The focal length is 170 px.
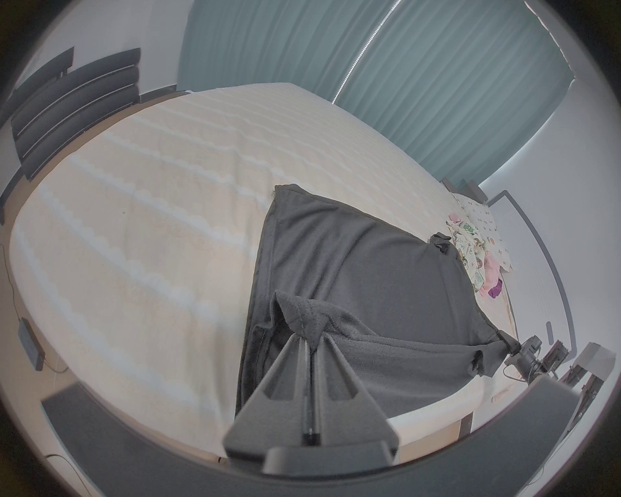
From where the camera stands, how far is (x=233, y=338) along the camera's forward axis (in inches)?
5.14

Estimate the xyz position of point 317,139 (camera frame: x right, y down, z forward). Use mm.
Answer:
(21, -294, 407)

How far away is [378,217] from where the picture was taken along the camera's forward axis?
33.4 cm

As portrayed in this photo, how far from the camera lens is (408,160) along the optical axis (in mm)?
889

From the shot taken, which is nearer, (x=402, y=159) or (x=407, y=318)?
(x=407, y=318)

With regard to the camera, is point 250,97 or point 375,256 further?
point 250,97

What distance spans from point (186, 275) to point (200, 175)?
143mm

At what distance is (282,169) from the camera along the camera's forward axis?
275mm

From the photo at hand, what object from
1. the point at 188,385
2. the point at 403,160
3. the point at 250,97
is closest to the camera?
the point at 188,385

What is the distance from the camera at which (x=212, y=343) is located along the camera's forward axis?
0.120 meters

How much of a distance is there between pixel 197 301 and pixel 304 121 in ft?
1.836

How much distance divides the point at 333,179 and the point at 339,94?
1.357 m

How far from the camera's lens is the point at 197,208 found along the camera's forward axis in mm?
173

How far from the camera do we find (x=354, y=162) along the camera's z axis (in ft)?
1.404

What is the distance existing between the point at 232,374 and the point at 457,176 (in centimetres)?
222.5

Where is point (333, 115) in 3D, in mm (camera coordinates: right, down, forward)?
(112, -634, 671)

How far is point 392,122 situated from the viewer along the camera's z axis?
1.146 m

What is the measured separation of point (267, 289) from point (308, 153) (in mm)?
312

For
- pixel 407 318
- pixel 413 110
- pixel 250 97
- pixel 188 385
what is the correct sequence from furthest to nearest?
pixel 413 110, pixel 250 97, pixel 407 318, pixel 188 385

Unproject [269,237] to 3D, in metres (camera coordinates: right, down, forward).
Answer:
(-0.047, -0.013, 0.193)

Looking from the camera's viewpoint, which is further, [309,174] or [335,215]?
[309,174]

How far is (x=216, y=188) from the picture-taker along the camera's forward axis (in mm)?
198

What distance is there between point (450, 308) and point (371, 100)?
155.7cm
